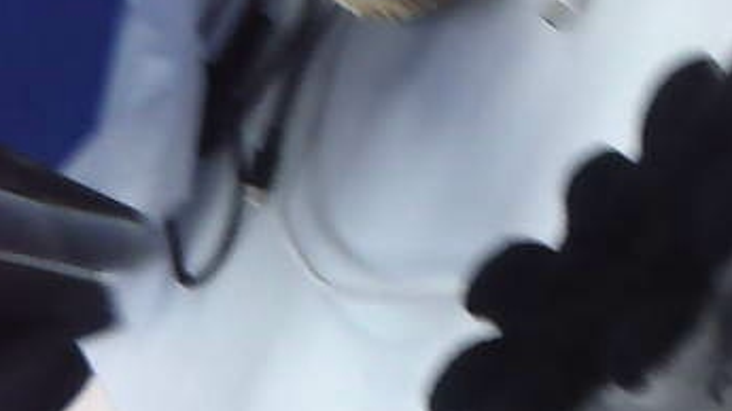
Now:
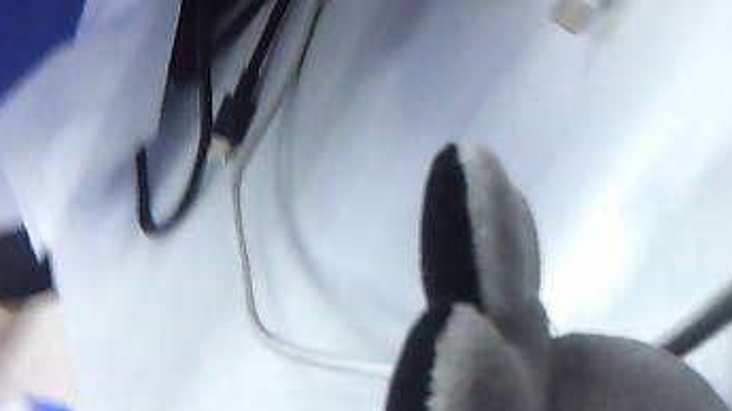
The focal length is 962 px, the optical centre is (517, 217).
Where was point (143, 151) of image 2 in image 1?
[172, 221]
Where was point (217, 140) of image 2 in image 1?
[249, 188]
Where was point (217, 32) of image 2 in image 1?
[233, 108]
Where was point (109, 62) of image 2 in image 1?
[150, 135]
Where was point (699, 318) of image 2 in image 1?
hidden
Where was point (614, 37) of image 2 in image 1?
[591, 26]
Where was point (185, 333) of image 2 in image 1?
[242, 349]
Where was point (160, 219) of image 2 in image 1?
[197, 272]
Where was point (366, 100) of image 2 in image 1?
[388, 123]
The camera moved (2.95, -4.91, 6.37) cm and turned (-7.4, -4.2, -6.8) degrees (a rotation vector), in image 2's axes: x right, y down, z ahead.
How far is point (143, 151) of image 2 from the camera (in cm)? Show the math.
Match in image 1: (172, 221)
Lens distortion: small
Corrected for the turn = (172, 221) rotated by (7.4, 4.2, 6.8) degrees = (256, 61)
Shift in x = 256 − 143 = 113 px
Pixels from centre = 256 − 517 = -261 px
Depth = (focal length × move right − pixels from centre × move ahead) / shift = (962 × 2.95 − (-261) × 6.37) / 113 = (2837.9 − (-1662.57)) / 113 = 4500.47 / 113 = 39.8 cm
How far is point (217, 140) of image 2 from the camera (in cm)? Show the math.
Match in image 1: (249, 188)
Lens distortion: small
Corrected for the turn = (249, 188) rotated by (7.4, 4.2, 6.8) degrees = (333, 37)
Shift in x = 333 − 217 = 116 px
Pixels from centre = 333 − 517 = -184 px
Depth = (focal length × move right − pixels from centre × move ahead) / shift = (962 × 2.95 − (-184) × 6.37) / 116 = (2837.9 − (-1172.08)) / 116 = 4009.98 / 116 = 34.6 cm
